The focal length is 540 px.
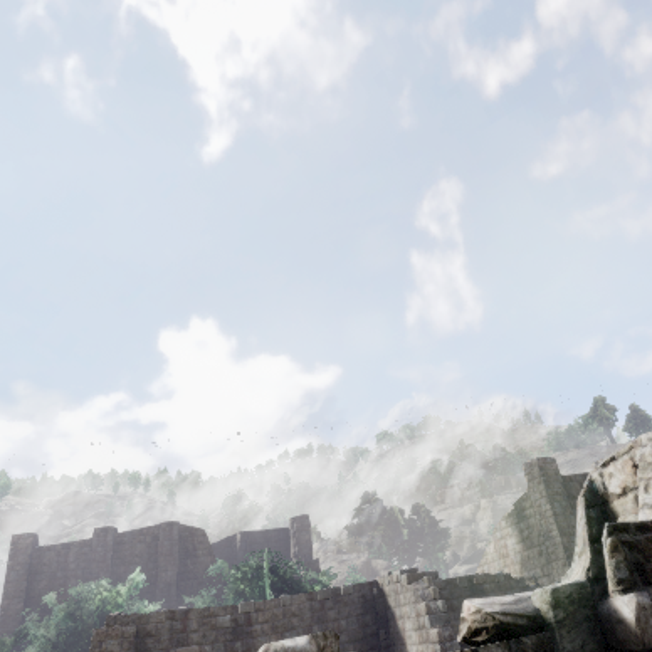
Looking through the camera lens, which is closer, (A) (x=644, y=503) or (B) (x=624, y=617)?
(B) (x=624, y=617)

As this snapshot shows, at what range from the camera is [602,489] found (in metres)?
5.03

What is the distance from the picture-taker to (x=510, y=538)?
1153 inches

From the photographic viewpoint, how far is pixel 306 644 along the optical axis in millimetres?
3053

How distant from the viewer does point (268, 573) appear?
31450 millimetres

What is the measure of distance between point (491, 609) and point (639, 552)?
120 centimetres

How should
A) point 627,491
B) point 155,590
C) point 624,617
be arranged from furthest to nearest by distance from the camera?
point 155,590
point 627,491
point 624,617

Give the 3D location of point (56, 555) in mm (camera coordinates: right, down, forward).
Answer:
(-17933, 15924, 40947)

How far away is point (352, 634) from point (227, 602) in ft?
46.9

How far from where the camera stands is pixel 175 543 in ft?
136

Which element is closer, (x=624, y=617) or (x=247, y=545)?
(x=624, y=617)

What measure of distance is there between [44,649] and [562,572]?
83.3 feet

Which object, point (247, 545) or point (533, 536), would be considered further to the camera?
point (247, 545)

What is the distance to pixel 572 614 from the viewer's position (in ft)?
11.7

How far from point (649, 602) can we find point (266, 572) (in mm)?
31961

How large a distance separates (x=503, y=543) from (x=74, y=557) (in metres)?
29.6

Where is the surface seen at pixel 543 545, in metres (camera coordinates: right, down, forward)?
(11.48, 11.50, 26.63)

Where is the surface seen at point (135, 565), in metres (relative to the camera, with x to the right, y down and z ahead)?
(-12.85, 17.02, 41.00)

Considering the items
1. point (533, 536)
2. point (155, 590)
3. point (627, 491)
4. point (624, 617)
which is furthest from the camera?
point (155, 590)

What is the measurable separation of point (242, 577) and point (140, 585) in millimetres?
5632

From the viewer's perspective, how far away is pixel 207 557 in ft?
137

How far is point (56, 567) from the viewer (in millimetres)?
40617

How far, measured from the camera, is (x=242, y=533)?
167 feet
